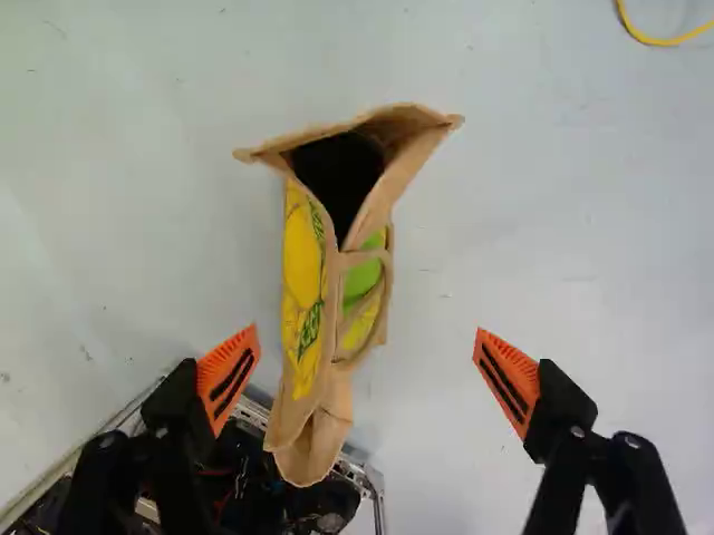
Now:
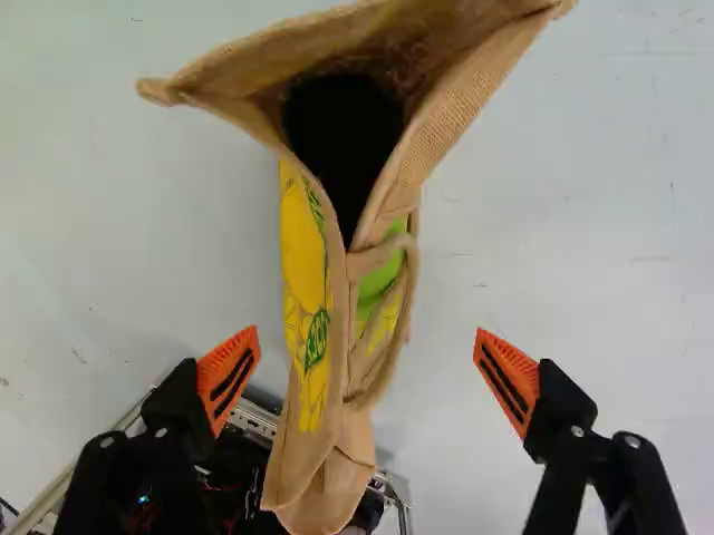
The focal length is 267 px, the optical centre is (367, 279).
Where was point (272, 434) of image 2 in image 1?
[262, 424]
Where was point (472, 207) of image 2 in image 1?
[435, 233]
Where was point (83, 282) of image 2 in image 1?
[99, 284]
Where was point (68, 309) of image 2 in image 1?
[81, 308]
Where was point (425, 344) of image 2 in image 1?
[399, 346]
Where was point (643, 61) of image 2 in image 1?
[560, 129]
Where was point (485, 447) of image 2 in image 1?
[453, 444]
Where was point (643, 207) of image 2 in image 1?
[566, 237]
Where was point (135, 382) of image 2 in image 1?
[134, 379]
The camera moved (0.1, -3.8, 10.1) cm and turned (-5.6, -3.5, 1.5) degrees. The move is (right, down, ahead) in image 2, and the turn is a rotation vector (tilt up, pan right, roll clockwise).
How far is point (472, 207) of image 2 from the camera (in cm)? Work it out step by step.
In image 1: (435, 233)
Lens distortion: small
Corrected for the turn = (435, 233) rotated by (5.6, 3.5, -1.5) degrees = (453, 202)
Disparity in x = 453 − 472 = -19 px
Pixels from centre = 453 − 367 = 86 px
Depth = (focal length × move right − pixels from centre × move ahead) ÷ disparity = (267 × 0.1 − 86 × 10.1) ÷ (-19) = (26.7 − 868.6) ÷ (-19) = -841.9 ÷ (-19) = 44.3 cm
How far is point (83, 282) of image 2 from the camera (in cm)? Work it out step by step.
In image 1: (99, 284)
Lens distortion: too large to triangulate
Depth ≈ 50.3 cm
